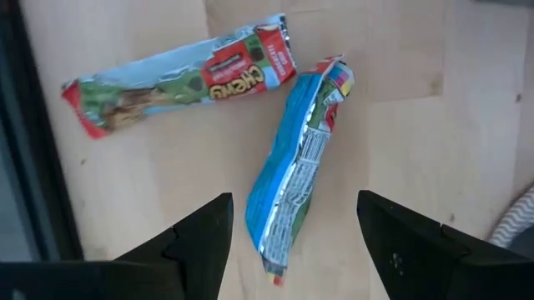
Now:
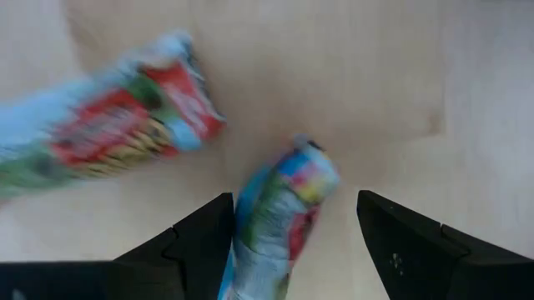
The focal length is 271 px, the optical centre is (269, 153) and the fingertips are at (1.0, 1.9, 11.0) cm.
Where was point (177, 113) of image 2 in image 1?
[270, 63]
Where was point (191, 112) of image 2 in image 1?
[278, 62]
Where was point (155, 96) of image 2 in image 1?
[259, 50]
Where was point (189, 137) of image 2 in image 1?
[274, 80]
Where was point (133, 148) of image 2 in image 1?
[243, 82]
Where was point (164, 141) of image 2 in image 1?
[260, 80]
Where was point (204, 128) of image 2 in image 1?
[284, 74]
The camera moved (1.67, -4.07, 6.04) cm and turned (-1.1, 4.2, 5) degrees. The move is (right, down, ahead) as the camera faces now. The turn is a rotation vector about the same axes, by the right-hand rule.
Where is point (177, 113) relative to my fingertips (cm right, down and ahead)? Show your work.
Match in image 1: (270, 63)
Lens distortion: small
With the camera's turn undone = (270, 63) rotated by (1.1, -4.2, -5) degrees = (242, 58)
Disparity in x = 242 - 177 = 65 px
Pixels from centre = 242 - 269 = -27 px
Depth = (focal length * move right - pixels from centre * move ahead) / disparity = (271 * 1.67 - (-27) * 6.04) / 65 = (452.57 - (-163.08)) / 65 = 615.65 / 65 = 9.5 cm
Right of the camera = (x - centre x) * depth / focal length = (177 - 269) * 9.5 / 271 = -3.2 cm
Down from the camera = (y - centre y) * depth / focal length = (113 - 153) * 9.5 / 271 = -1.4 cm
Offset = (right, down, depth) - fingertips = (-3.2, -1.4, 9.5) - (1.0, 1.9, 11.0) = (-4.2, -3.3, -1.5) cm
Between the fingers? no
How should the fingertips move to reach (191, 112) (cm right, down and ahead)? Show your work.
Match in image 1: (278, 62)
Lens distortion: small
With the camera's turn undone = (278, 62) rotated by (1.1, -4.2, -5) degrees = (250, 56)
Disparity in x = 250 - 191 = 59 px
Pixels from centre = 250 - 269 = -19 px
Depth = (focal length * move right - pixels from centre * move ahead) / disparity = (271 * 1.67 - (-19) * 6.04) / 59 = (452.57 - (-114.76)) / 59 = 567.33 / 59 = 9.6 cm
Right of the camera = (x - centre x) * depth / focal length = (191 - 269) * 9.6 / 271 = -2.8 cm
Down from the camera = (y - centre y) * depth / focal length = (112 - 153) * 9.6 / 271 = -1.5 cm
Offset = (right, down, depth) - fingertips = (-2.8, -1.5, 9.6) - (1.0, 1.9, 11.0) = (-3.8, -3.4, -1.4) cm
Between the fingers? no
